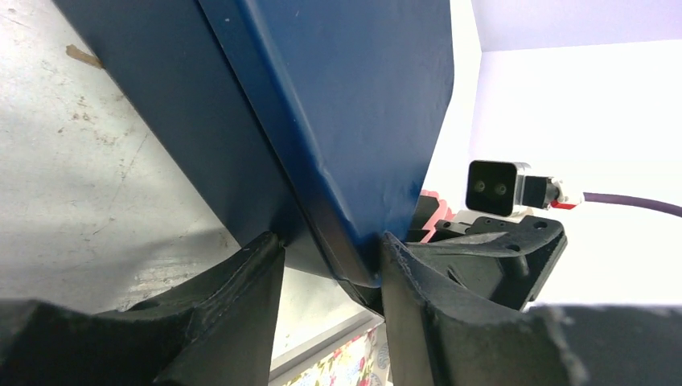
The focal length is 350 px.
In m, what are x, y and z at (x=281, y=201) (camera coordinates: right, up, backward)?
(-0.019, -0.001, -0.118)

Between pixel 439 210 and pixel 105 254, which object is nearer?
pixel 105 254

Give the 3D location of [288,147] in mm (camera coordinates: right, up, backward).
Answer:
(-14, 14, -97)

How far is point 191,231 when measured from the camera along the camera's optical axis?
147mm

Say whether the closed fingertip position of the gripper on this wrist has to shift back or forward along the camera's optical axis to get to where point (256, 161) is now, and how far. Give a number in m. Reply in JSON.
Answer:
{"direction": "back", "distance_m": 0.043}

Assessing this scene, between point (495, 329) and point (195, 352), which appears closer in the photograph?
point (495, 329)

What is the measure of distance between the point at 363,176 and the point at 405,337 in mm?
61

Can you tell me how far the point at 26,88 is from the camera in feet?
0.306

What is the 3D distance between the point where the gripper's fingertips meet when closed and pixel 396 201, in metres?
0.037

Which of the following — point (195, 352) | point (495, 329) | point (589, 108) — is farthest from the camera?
point (589, 108)

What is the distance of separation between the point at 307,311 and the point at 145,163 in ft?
0.501

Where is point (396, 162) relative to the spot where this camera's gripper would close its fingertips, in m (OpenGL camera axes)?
(0.031, 0.033, -0.008)

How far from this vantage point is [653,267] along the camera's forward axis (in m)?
0.605

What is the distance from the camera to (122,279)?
123mm

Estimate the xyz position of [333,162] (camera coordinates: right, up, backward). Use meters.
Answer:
(-0.002, 0.011, -0.107)

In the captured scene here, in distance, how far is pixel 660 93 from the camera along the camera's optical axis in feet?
2.076

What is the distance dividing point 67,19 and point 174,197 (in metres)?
0.066

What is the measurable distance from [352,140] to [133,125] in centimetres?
7.7

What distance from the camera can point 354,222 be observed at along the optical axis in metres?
0.121

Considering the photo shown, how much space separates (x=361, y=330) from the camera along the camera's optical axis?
29.7 centimetres

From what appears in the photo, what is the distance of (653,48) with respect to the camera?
25.44 inches

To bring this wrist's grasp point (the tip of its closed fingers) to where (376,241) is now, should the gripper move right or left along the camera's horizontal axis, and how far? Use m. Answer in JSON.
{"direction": "right", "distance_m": 0.020}

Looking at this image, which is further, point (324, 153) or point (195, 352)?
point (324, 153)

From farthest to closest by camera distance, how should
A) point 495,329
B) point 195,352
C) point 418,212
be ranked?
point 418,212
point 195,352
point 495,329

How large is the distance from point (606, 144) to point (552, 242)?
61.3cm

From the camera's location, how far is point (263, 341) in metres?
0.112

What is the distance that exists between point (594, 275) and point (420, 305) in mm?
742
